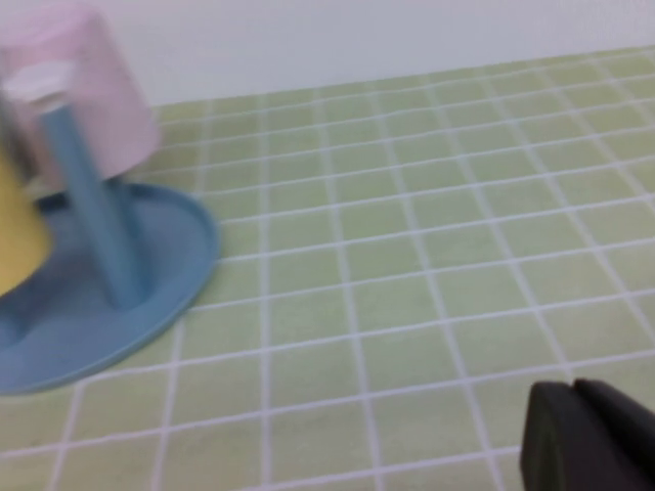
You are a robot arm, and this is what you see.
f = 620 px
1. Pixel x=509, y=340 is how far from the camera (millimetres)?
316 mm.
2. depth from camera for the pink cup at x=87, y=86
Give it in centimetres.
33 cm.
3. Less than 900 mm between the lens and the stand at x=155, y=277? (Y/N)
Y.
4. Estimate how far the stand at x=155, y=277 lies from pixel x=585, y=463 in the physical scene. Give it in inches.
13 in.
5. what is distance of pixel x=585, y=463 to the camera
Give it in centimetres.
8 cm.
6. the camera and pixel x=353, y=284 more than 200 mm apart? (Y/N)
Y.
